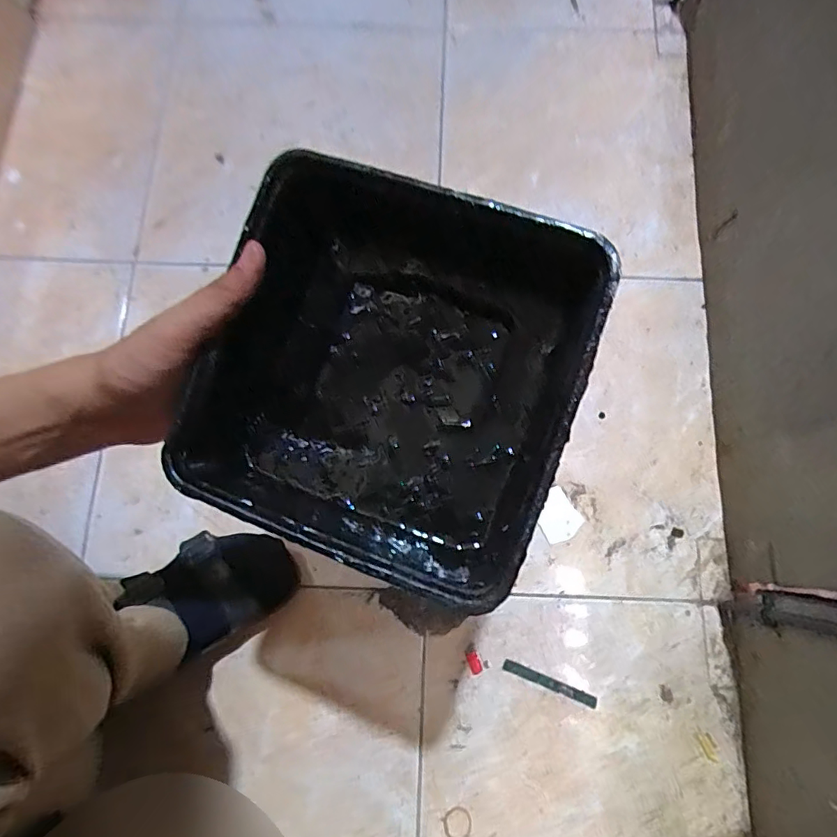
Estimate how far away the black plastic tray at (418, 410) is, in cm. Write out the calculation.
Edge pixels: (465, 193), (333, 560)
Physical size ≈ 22.0 cm
Apparent size = √((465 - 333)² + (560 - 193)²) = 390 px
Focal length ≈ 520 px
Distance from the camera = focal length × physical size / apparent size = 520 × 22.0 / 390 = 29.3 cm
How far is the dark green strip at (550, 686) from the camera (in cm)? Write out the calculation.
Edge pixels: (503, 663), (597, 704)
Physical size ≈ 11.2 cm
Apparent size = √((597 - 503)² + (704 - 663)²) = 103 px
Distance from the camera = focal length × physical size / apparent size = 520 × 11.2 / 103 = 56.5 cm
